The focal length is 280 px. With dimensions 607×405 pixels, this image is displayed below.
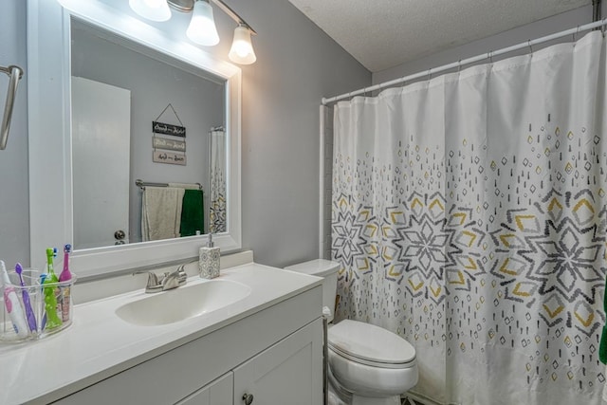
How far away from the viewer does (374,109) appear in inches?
71.0

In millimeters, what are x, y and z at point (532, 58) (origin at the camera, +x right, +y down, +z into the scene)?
(1066, -671, 1283)

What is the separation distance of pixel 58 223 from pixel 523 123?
75.1 inches

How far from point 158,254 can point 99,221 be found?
0.78 feet

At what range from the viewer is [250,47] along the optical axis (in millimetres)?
1302

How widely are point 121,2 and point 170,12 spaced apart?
157 millimetres

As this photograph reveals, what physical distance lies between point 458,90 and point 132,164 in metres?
1.60

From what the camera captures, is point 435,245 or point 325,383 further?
point 435,245

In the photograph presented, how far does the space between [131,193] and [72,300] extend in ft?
1.34

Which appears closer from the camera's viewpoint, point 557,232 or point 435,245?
point 557,232

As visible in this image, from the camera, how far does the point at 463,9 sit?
1732mm

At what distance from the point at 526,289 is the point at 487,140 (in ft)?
2.44

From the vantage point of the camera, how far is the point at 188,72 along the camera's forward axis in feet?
4.01

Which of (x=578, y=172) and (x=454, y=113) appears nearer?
(x=578, y=172)

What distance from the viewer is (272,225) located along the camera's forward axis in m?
1.59

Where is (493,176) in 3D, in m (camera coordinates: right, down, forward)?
(0.96, -0.13, 1.39)

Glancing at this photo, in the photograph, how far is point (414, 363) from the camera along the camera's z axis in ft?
4.22

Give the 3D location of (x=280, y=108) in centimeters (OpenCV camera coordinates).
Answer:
(-14, -56, 164)

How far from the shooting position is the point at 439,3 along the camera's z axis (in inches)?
66.1

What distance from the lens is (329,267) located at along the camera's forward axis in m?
1.69

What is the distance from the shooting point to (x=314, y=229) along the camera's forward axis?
192 cm
